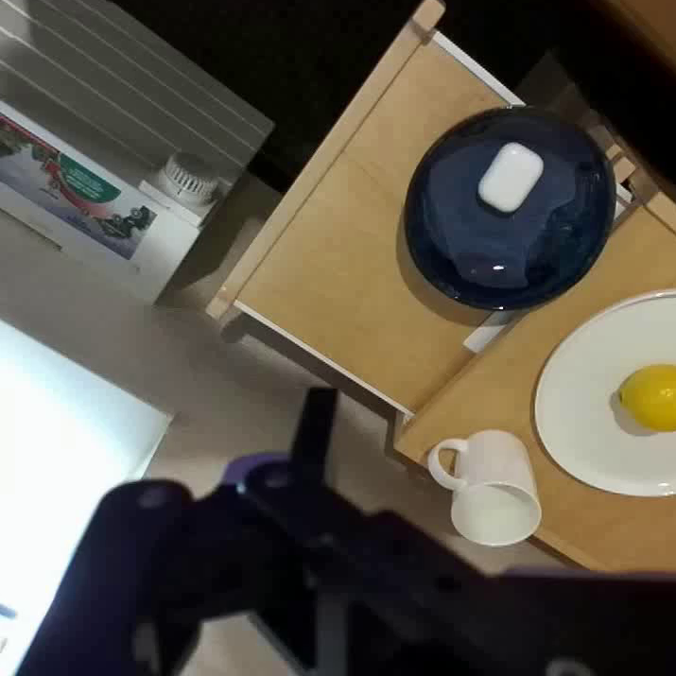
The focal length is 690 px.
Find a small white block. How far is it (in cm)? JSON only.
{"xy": [511, 176], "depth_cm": 63.7}
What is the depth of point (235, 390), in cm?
84.8
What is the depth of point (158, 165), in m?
0.85
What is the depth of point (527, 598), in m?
0.08
